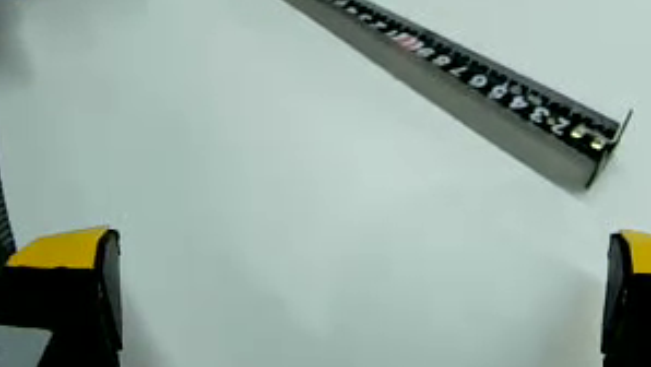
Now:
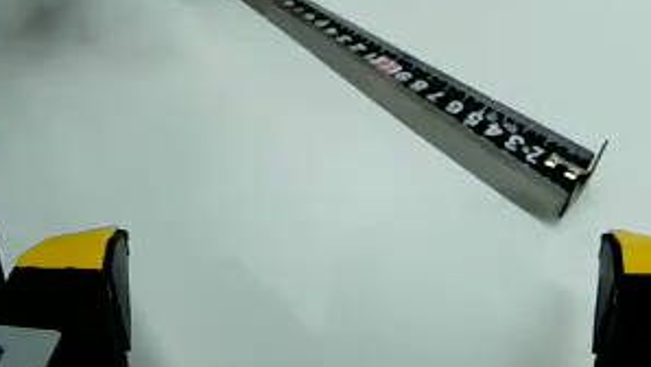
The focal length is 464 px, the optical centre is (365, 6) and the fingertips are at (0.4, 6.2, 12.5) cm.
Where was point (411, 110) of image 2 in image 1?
[435, 85]
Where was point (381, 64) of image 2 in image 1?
[402, 41]
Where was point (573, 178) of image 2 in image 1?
[599, 148]
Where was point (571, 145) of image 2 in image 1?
[595, 115]
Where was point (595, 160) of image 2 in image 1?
[620, 130]
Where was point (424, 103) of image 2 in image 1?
[448, 78]
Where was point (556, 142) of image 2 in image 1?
[581, 113]
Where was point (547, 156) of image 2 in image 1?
[572, 127]
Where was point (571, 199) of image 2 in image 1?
[598, 169]
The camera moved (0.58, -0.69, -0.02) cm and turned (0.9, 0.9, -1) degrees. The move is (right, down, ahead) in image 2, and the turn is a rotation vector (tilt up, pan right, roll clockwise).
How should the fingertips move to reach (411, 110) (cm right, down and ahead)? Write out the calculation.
Same point in image 1: (435, 85)
Lens distortion: small
Corrected for the turn = (435, 85) rotated by (-0.9, -0.9, 1) degrees = (426, 93)
Disparity in y = 93 - 110 = -17 px
Pixels from centre = 93 - 6 = 87 px
Depth = (focal length * move down - pixels from centre * move ahead) / disparity = (464 * (-0.69) - 87 * (-0.02)) / (-17) = (-320.16 - (-1.74)) / (-17) = -318.42 / (-17) = 18.7 cm
Right of the camera = (x - centre x) * depth / focal length = (411 - 365) * 18.7 / 464 = 1.9 cm
Down from the camera = (y - centre y) * depth / focal length = (110 - 6) * 18.7 / 464 = 4.2 cm
Offset = (right, down, depth) - fingertips = (1.9, 4.2, 18.7) - (0.4, 6.2, 12.5) = (1.5, -2.0, 6.2) cm
Between the fingers? no
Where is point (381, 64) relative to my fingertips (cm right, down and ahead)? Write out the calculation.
Same point in image 1: (402, 41)
Lens distortion: small
Corrected for the turn = (402, 41) rotated by (-0.9, -0.9, 1) degrees = (394, 49)
Disparity in y = 49 - 64 = -15 px
Pixels from centre = 49 - 6 = 43 px
Depth = (focal length * move down - pixels from centre * move ahead) / disparity = (464 * (-0.69) - 43 * (-0.02)) / (-15) = (-320.16 - (-0.86)) / (-15) = -319.3 / (-15) = 21.3 cm
Right of the camera = (x - centre x) * depth / focal length = (381 - 365) * 21.3 / 464 = 0.7 cm
Down from the camera = (y - centre y) * depth / focal length = (64 - 6) * 21.3 / 464 = 2.7 cm
Offset = (right, down, depth) - fingertips = (0.7, 2.7, 21.3) - (0.4, 6.2, 12.5) = (0.3, -3.5, 8.8) cm
Between the fingers? no
